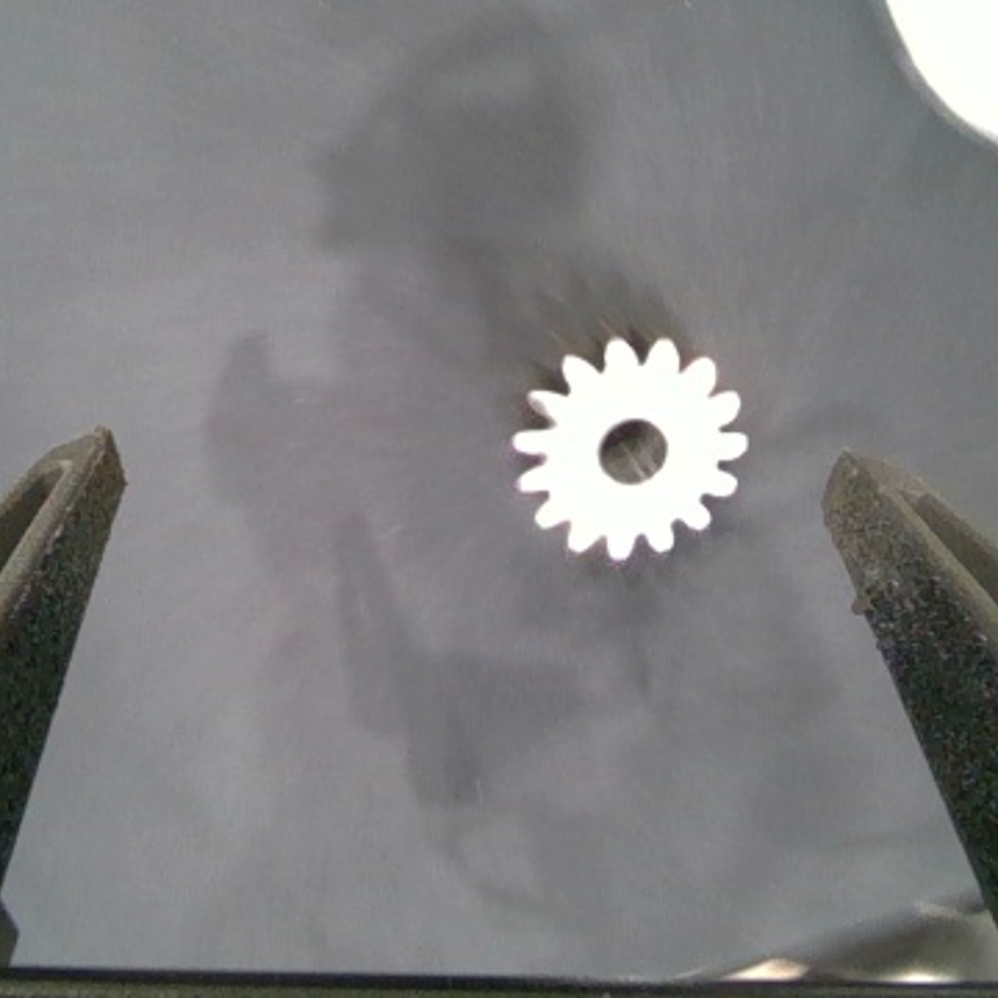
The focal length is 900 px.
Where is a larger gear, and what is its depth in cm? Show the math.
Pixel: (655, 392)
Opposite edges: (607, 341), (650, 544)
Size in pixels = sqrt((650 - 607)^2 + (544 - 341)^2) = 208 px
Real size: about 4.6 cm
Depth = focal length * real size / size in pixels = 900 * 4.6 / 208 = 19.9 cm
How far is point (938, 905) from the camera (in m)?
0.281
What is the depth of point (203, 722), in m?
0.262
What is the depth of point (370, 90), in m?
0.198
